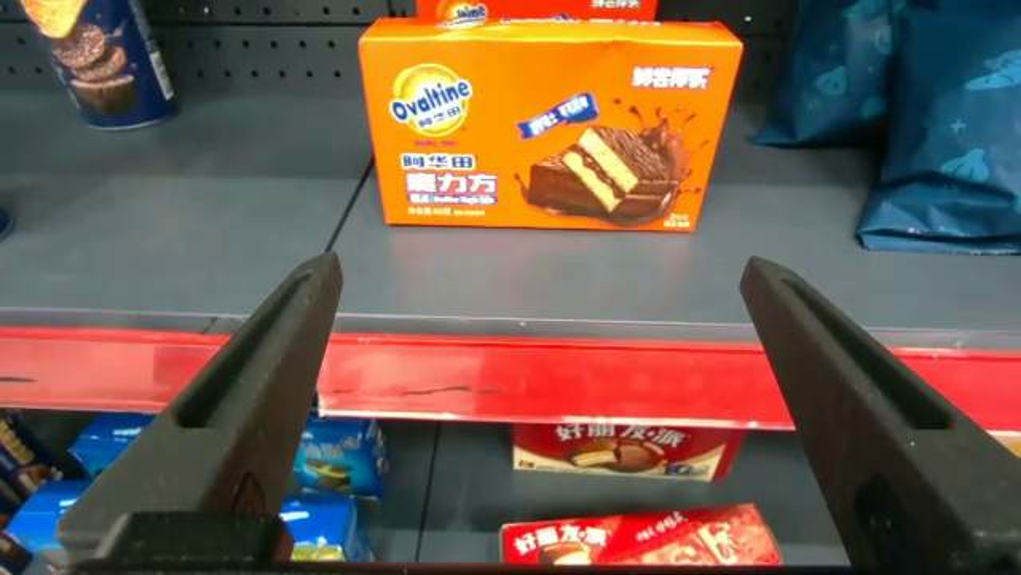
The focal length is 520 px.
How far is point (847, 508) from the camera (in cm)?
8.4
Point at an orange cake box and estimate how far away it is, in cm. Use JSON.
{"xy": [547, 120], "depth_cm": 27.9}
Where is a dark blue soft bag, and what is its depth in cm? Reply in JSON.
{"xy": [945, 200], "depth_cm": 28.9}
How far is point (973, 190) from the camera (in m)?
0.284
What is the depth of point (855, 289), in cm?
27.2
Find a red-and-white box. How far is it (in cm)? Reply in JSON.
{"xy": [721, 535], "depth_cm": 49.7}
